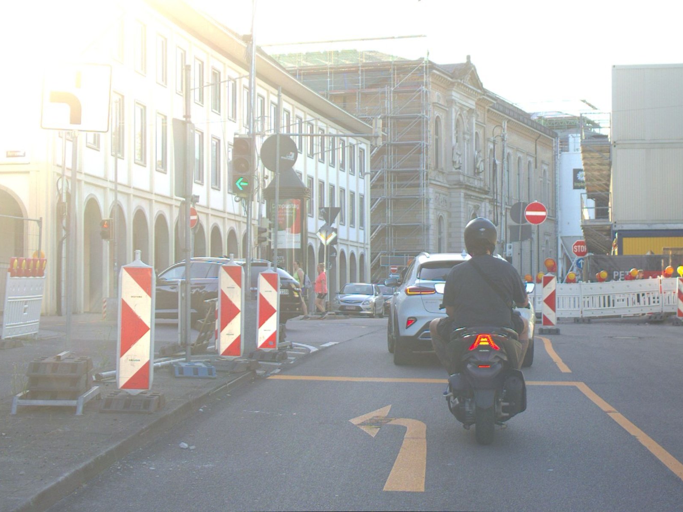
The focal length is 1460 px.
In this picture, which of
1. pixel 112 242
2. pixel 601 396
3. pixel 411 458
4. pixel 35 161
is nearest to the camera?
pixel 411 458

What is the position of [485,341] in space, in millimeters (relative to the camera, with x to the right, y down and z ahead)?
(1069, 633, 10867)

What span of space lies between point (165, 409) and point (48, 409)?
3.24 feet

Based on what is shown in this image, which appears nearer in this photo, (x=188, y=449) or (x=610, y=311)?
(x=188, y=449)

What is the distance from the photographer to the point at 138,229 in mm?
50019

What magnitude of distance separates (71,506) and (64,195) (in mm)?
34654

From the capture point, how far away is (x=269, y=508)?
8.34 m

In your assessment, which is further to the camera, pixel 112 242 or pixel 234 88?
pixel 234 88

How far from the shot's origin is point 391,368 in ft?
61.8

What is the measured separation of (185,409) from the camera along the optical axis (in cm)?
1227

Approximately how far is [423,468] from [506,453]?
91 cm

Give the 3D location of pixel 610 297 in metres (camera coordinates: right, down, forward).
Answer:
(7.32, 1.13, 39.75)

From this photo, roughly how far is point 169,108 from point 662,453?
4396 cm

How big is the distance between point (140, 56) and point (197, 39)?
7377mm

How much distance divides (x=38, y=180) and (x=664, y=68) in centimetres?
2238

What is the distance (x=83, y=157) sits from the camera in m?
44.2

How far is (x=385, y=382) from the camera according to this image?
16.6 meters

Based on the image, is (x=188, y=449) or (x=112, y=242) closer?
(x=188, y=449)

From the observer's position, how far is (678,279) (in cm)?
3939

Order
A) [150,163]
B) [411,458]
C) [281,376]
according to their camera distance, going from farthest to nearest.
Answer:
1. [150,163]
2. [281,376]
3. [411,458]

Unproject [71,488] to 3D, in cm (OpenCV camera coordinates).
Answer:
(-157, 134, 850)

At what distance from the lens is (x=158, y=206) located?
171 feet

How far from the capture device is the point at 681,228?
5324 centimetres
